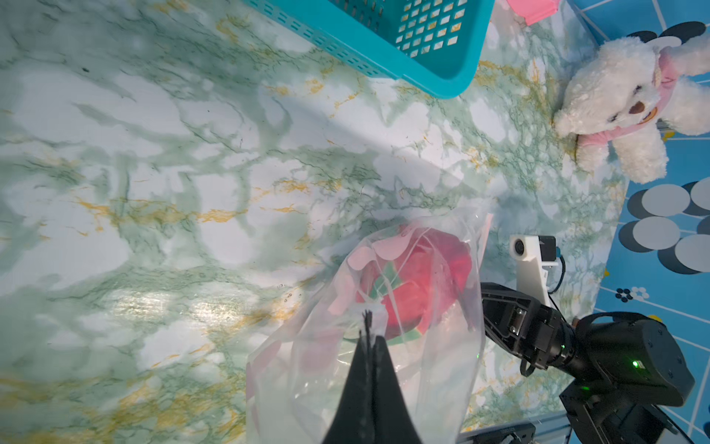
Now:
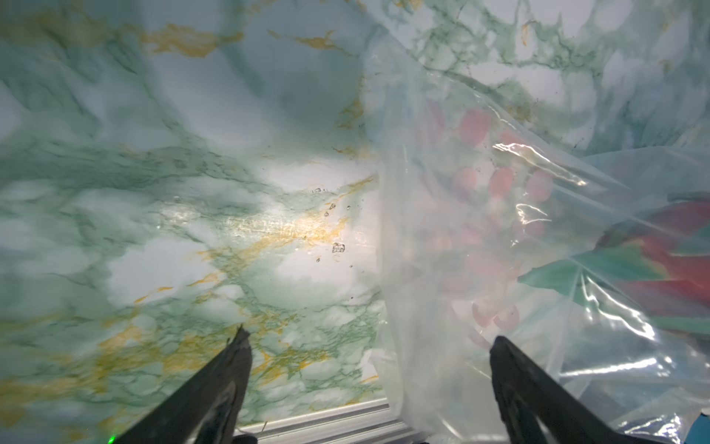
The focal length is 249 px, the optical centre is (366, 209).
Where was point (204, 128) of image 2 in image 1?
[219, 255]
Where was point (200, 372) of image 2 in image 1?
on the gripper
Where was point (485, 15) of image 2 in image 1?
[377, 187]
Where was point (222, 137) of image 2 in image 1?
[228, 259]
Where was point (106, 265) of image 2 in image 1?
[143, 340]
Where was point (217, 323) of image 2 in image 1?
[203, 384]
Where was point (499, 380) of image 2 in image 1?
on the gripper
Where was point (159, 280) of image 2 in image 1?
[172, 350]
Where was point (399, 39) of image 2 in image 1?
[329, 203]
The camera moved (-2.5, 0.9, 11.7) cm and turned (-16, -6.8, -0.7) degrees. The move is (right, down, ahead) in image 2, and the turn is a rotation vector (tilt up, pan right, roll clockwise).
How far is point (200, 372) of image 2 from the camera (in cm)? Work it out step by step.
In image 1: it moves with the camera, so can't triangulate
Depth by eye ≈ 7.2 cm
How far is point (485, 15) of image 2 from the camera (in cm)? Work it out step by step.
In image 1: (377, 187)
Lens distortion: small, but non-square pixels can throw off triangulation
Depth by eye ≈ 15.1 cm
